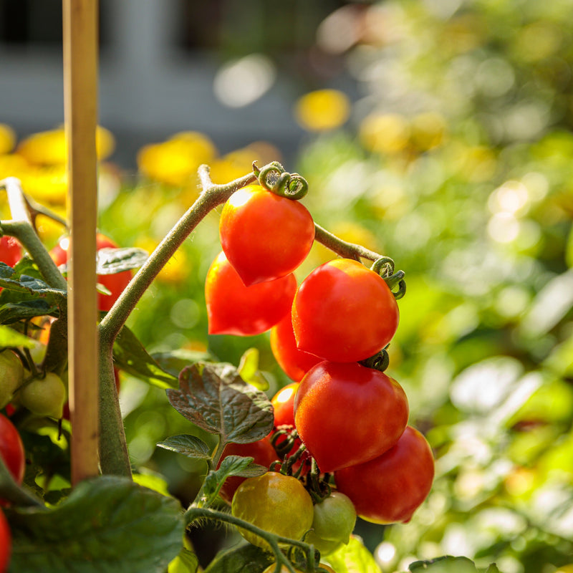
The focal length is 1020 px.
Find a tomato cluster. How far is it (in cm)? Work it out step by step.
Position in the image: (320, 377)
Opposite edges: (263, 188), (349, 537)
Size in the image = sqrt((349 - 263)^2 + (537 - 188)^2) = 359 px
Real size: about 12.6 cm
Depth = focal length * real size / size in the image = 1020 * 12.6 / 359 = 35.8 cm
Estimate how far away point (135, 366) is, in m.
0.41
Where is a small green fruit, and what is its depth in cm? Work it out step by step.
Position in the image: (44, 396)
Opposite edges: (20, 398), (65, 394)
Size in the image = sqrt((65 - 20)^2 + (398 - 394)^2) = 45 px
Real size: about 1.6 cm
Depth = focal length * real size / size in the image = 1020 * 1.6 / 45 = 36.3 cm
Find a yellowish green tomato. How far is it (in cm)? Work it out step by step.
Position in the image: (273, 506)
Opposite edges: (233, 498), (313, 513)
Size in the image = sqrt((313 - 233)^2 + (513 - 498)^2) = 81 px
Real size: about 2.8 cm
Depth = focal length * real size / size in the image = 1020 * 2.8 / 81 = 35.3 cm
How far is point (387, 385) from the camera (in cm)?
35.9
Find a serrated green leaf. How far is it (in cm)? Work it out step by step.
Position in the image: (222, 402)
Opposite edges: (179, 379), (271, 430)
Size in the image = sqrt((271 - 179)^2 + (430 - 379)^2) = 105 px
Real size: about 3.9 cm
Depth = focal length * real size / size in the image = 1020 * 3.9 / 105 = 37.9 cm
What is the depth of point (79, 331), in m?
0.30
